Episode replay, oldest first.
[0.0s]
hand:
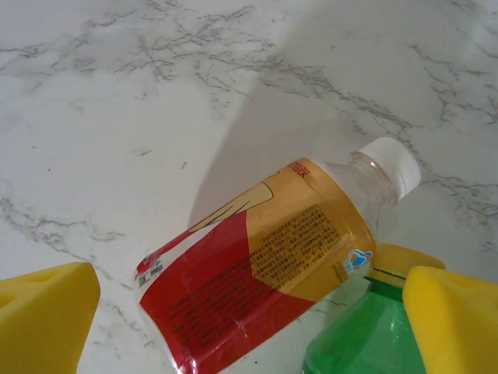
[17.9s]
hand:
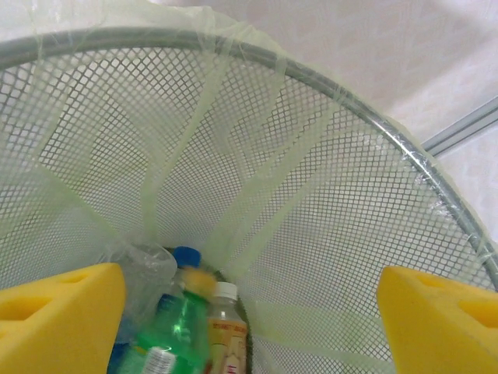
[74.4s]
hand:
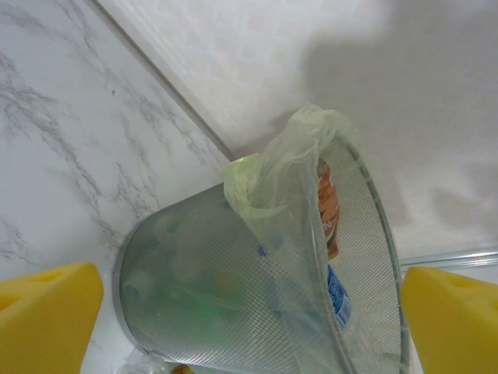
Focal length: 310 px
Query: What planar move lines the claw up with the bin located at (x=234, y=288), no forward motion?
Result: left by 15 millimeters / down by 124 millimeters
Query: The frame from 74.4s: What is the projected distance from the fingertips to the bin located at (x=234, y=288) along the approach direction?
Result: about 108 millimeters
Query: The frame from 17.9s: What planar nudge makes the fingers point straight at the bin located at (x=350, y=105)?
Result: right by 51 millimeters / up by 31 millimeters
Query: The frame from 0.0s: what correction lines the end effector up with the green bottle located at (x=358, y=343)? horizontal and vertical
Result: right by 43 millimeters / down by 43 millimeters
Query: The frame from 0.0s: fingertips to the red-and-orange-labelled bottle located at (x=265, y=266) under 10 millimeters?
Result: no
